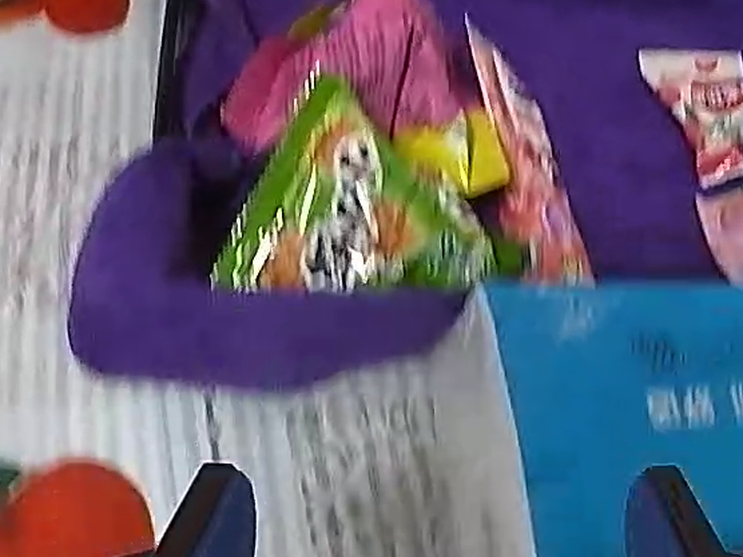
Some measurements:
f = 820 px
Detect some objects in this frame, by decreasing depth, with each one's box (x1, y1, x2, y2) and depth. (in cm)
- pink snack packet: [466, 23, 593, 283], 29.0 cm
- yellow snack bag: [393, 107, 509, 198], 28.2 cm
- green snack bag: [211, 75, 498, 291], 24.1 cm

